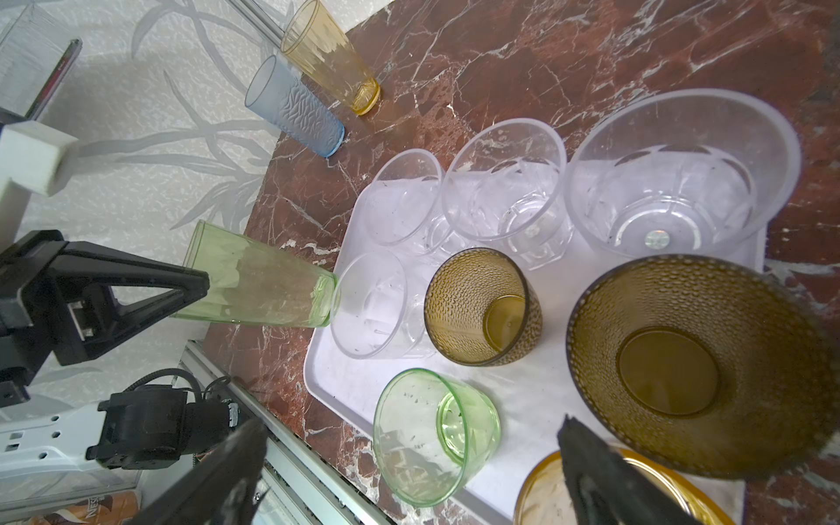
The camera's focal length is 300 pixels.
1. Imagine wiping the image blank with a sideways stroke beginning at the right border. Does the tall light green tumbler at pixel (267, 287) vanish ahead of the centre point?
no
2. If pixel rows were numbered from the bottom of the photo upward, which of the tall light green tumbler at pixel (267, 287) or the tall frosted blue-grey tumbler at pixel (278, 97) would sit on a higher-numbered row?
the tall frosted blue-grey tumbler
3. Which border of the frame, left or right, lies furthest from the tall light green tumbler at pixel (267, 287)?
right
